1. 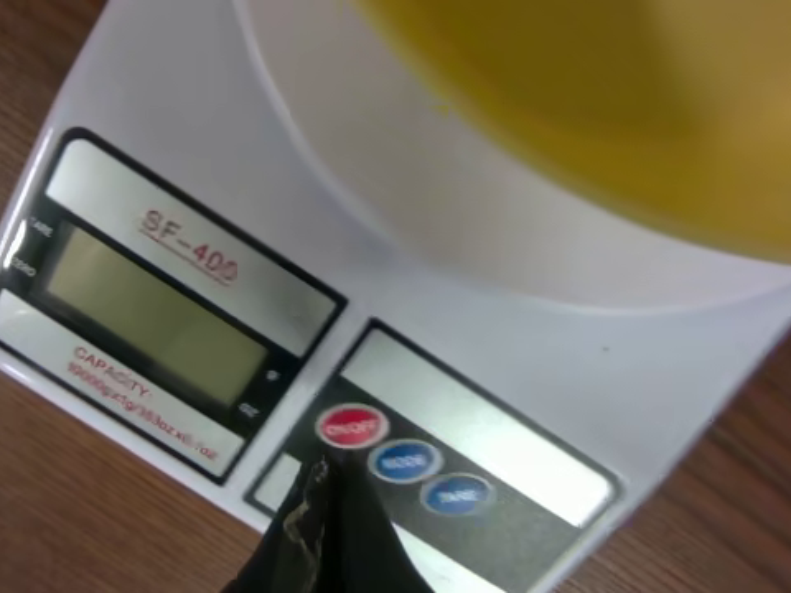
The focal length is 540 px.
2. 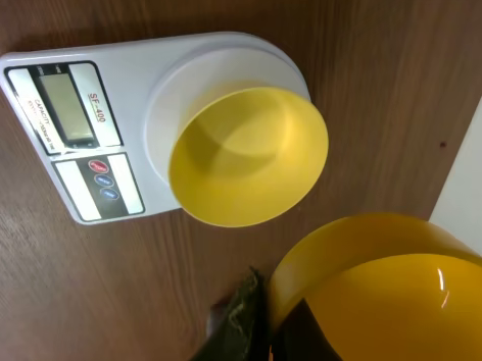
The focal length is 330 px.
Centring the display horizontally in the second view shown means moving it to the right.
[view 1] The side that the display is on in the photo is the left.
